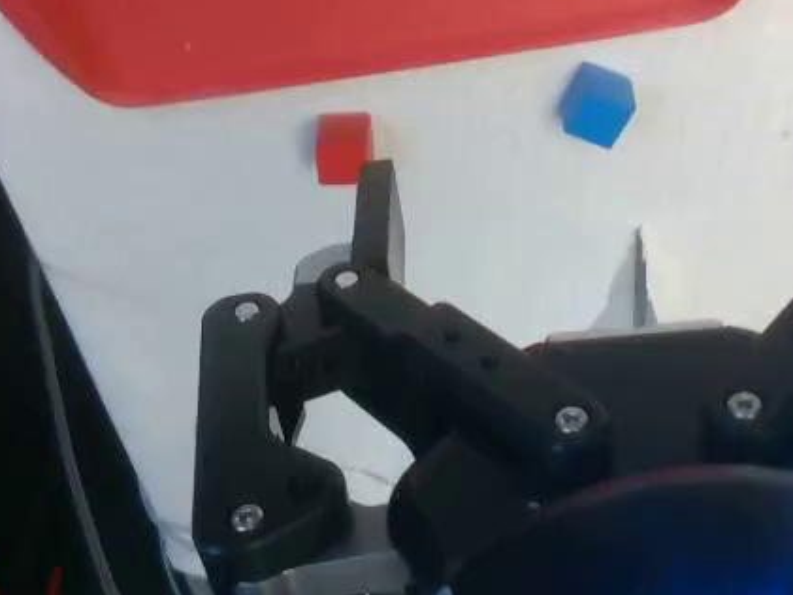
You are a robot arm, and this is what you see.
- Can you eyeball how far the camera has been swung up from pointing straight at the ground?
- approximately 45°
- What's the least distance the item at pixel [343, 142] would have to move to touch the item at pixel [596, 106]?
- approximately 10 cm
